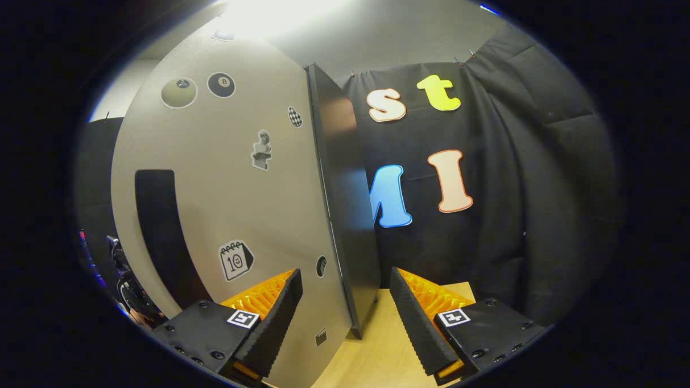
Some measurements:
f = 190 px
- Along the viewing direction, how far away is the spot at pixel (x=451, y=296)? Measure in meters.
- Approx. 0.084 m.
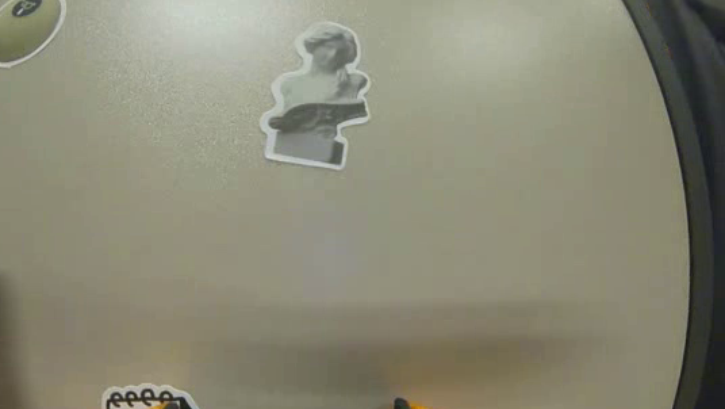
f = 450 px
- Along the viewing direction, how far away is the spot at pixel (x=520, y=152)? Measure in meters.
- Approx. 0.169 m.
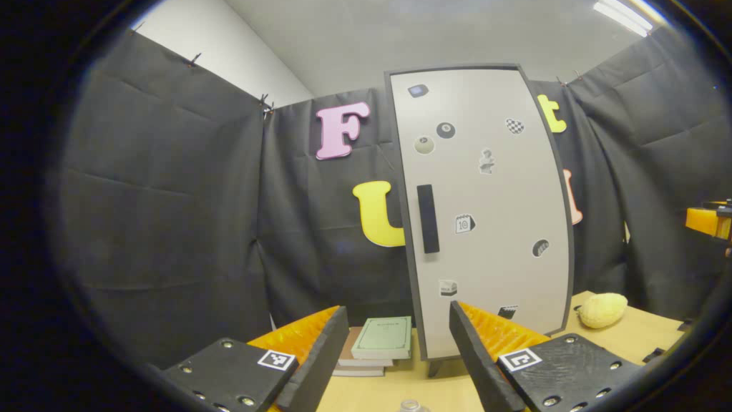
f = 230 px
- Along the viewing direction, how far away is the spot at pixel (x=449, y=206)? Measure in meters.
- Approx. 0.479 m.
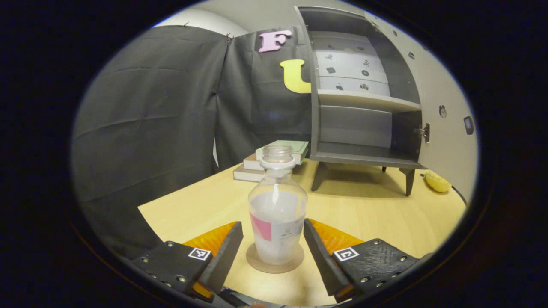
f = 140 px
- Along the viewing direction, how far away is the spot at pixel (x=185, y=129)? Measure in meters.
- Approx. 0.777 m.
